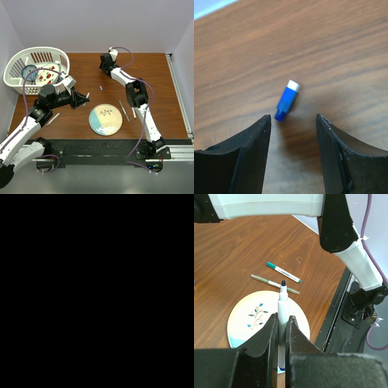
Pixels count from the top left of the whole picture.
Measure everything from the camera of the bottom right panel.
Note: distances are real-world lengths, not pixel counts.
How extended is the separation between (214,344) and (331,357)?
361 millimetres

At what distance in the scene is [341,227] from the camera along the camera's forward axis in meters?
0.268

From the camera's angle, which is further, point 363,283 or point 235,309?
point 363,283

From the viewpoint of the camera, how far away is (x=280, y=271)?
19.80 inches

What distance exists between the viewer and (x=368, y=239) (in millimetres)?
688

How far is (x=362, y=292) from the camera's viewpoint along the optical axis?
1.668 ft

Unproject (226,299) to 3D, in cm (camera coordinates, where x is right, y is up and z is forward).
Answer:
(-16.3, -2.2, 39.6)

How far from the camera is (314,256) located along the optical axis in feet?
2.033

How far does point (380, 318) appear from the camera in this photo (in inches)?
22.86

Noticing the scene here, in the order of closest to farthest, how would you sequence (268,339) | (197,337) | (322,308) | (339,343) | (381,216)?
(268,339) < (197,337) < (339,343) < (322,308) < (381,216)

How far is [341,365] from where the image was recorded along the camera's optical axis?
33 mm

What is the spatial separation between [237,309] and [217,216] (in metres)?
0.206

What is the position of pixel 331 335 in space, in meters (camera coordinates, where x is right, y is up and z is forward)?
(0.118, -0.133, 0.461)

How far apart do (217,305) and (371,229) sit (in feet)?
2.144

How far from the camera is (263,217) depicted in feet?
2.033

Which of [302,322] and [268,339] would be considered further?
[302,322]

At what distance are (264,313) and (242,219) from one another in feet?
1.206
